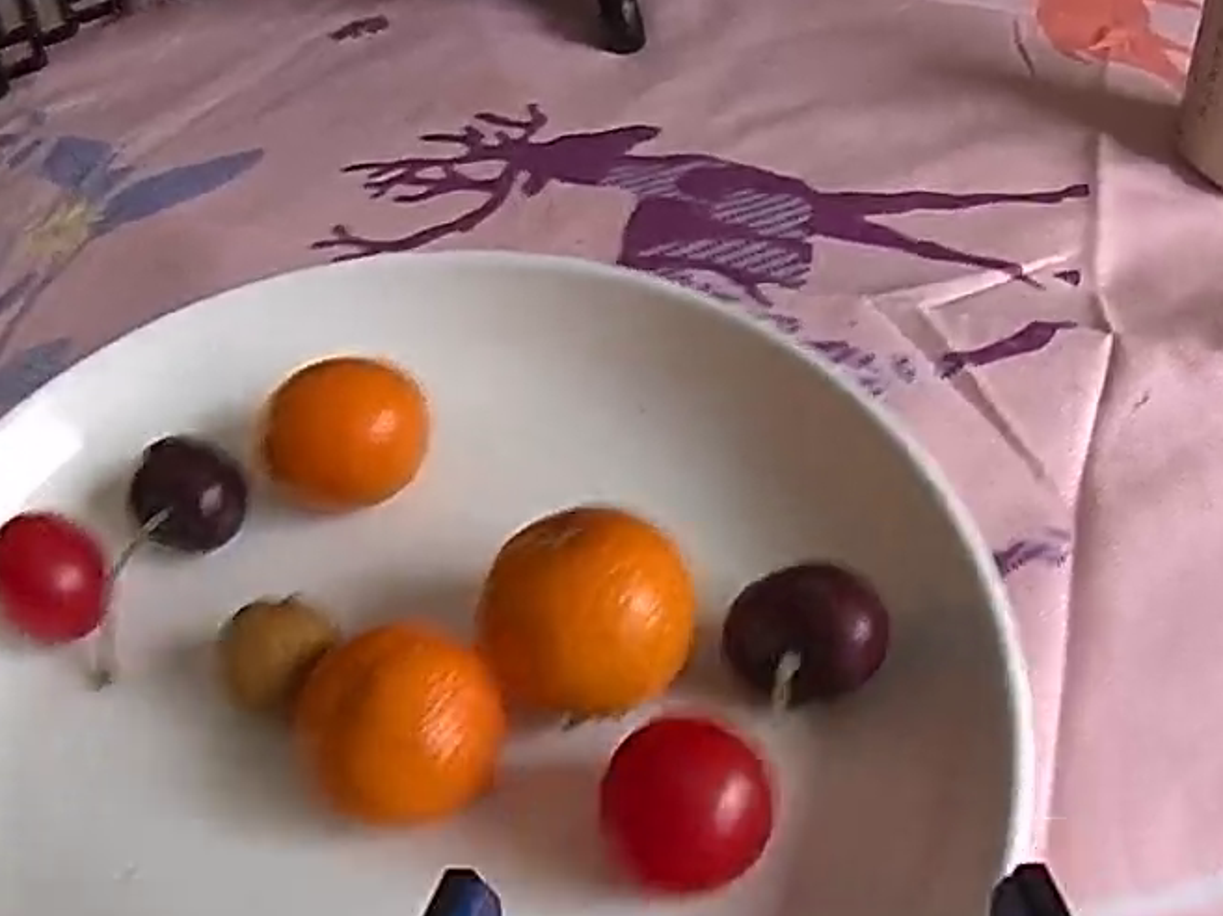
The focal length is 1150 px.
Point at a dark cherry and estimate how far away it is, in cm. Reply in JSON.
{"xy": [188, 496], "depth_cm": 23.2}
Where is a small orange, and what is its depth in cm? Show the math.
Location: (345, 431)
Endpoints: (345, 356), (345, 511)
Apparent size = 511 - 356 = 155 px
True size ≈ 3.4 cm
Distance from the camera = focal length × true size / apparent size = 1150 × 3.4 / 155 = 25.2 cm
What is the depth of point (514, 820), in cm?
20.9
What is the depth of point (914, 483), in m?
0.225
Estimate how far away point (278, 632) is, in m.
0.209
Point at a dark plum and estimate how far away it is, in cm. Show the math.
Location: (808, 632)
Endpoints: (721, 633), (890, 633)
Apparent size = 890 - 721 = 169 px
True size ≈ 3.1 cm
Distance from the camera = focal length × true size / apparent size = 1150 × 3.1 / 169 = 21.1 cm
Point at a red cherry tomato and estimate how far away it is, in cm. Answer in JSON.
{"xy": [43, 576], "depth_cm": 21.5}
